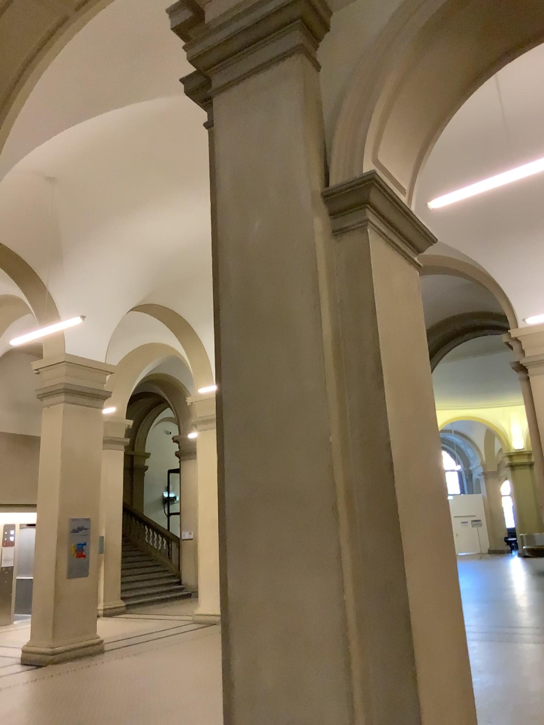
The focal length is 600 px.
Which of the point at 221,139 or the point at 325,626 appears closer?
the point at 325,626

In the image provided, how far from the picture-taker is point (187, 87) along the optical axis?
3.43m

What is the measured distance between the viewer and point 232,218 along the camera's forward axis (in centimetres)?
293

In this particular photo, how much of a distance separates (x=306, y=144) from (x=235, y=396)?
1.23m

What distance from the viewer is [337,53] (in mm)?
3010

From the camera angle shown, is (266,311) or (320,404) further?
(266,311)

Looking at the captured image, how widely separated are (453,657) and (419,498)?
2.33 feet

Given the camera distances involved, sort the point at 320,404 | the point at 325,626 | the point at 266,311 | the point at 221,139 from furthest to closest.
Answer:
the point at 221,139, the point at 266,311, the point at 320,404, the point at 325,626

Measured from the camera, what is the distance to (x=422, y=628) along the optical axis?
2318 mm

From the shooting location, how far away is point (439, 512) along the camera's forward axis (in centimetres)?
265

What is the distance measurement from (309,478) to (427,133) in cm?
202

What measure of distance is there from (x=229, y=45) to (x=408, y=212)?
1269 mm

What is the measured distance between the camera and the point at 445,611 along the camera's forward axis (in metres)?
2.56

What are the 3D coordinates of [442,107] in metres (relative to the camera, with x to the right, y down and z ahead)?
(0.91, -1.32, 3.21)

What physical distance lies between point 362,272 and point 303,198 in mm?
442

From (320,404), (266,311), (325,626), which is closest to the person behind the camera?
(325,626)

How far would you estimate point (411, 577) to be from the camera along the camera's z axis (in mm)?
2354

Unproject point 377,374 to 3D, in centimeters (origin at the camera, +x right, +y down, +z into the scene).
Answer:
(46, 8, 261)

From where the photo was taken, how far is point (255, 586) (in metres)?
2.44

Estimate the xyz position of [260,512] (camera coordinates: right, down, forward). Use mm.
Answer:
(-42, 654, 2494)

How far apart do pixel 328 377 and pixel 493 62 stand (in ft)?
6.52

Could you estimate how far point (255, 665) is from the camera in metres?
2.36

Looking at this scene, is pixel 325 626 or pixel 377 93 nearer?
pixel 325 626
